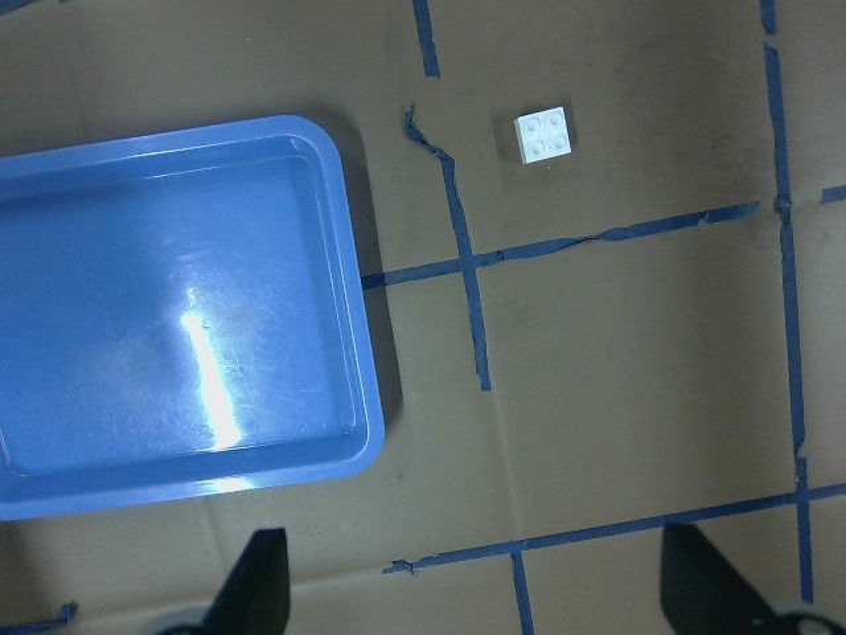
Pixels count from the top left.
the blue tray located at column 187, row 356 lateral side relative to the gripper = left
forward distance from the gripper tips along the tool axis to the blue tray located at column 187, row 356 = 31.7 centimetres
